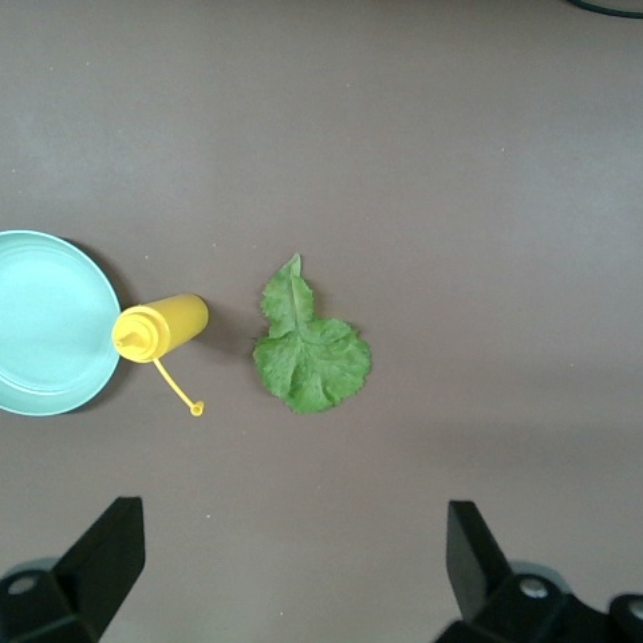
<question>Would shifting the gripper slightly rightward, as seen by the camera, bring it nearer to the yellow squeeze bottle @ (x=164, y=328)?</question>
<answer>no</answer>
<question>Which is horizontally closer to the image's left edge, the green lettuce leaf or the yellow squeeze bottle @ (x=164, y=328)?</question>
<answer>the yellow squeeze bottle</answer>
